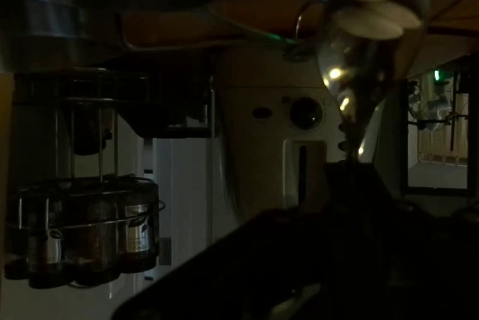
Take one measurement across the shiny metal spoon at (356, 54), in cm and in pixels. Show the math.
Real span ≈ 3.2 cm
Edges: (318, 35), (403, 77)
Span in the image = √((403 − 318)² + (77 − 35)²) = 95 px
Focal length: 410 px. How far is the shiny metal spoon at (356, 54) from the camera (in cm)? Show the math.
Distance from the camera = focal length × real span / span in the image = 410 × 3.2 / 95 = 13.8 cm
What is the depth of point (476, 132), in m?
2.292
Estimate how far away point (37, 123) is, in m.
0.522
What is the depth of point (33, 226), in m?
0.406
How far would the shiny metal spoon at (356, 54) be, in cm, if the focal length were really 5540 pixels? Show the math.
Distance from the camera = focal length × real span / span in the image = 5540 × 3.2 / 95 = 186.6 cm
